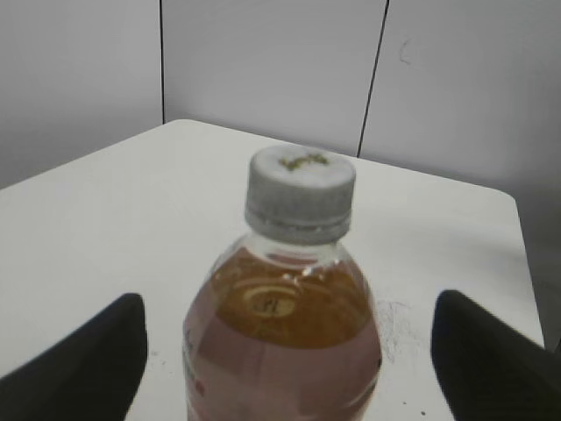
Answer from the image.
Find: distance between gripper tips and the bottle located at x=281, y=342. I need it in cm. roughly 0.7 centimeters
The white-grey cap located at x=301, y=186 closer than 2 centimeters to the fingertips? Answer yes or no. no
